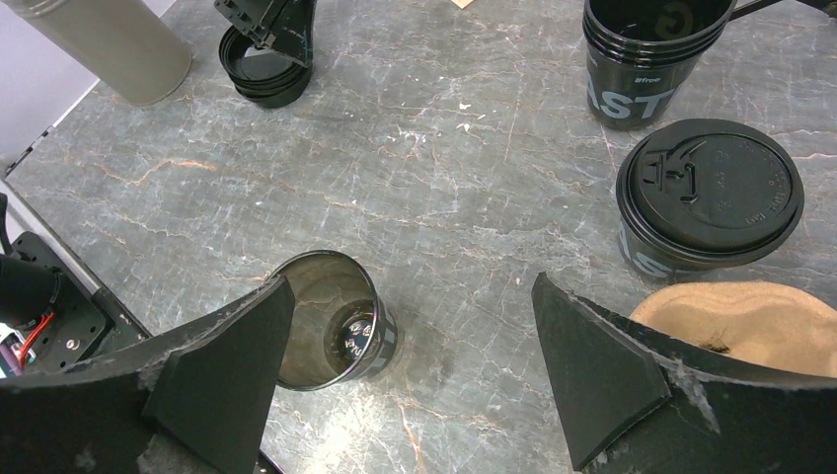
Input: After going 0.06m forward, am I still short of the lidded black coffee cup?
a. No
b. Yes
Output: b.
Input: distance from fingertips to the brown pulp carrier?
a. 0.210m
b. 0.135m
Output: a.
